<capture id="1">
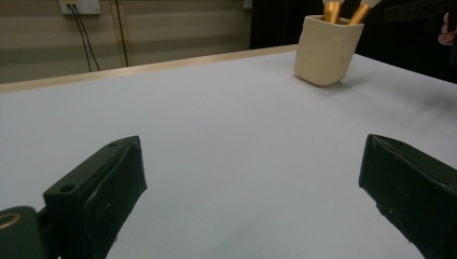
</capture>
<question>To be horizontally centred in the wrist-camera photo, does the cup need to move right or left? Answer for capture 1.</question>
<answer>left</answer>
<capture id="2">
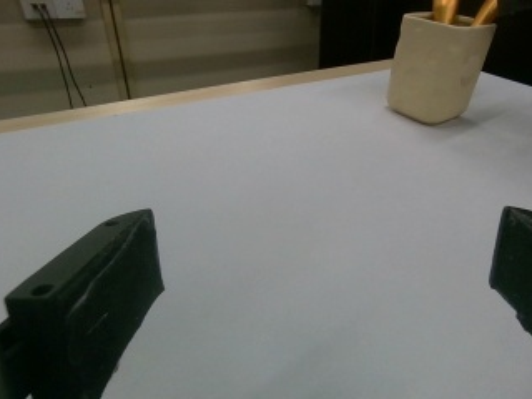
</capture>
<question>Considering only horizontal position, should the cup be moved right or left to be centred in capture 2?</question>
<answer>left</answer>
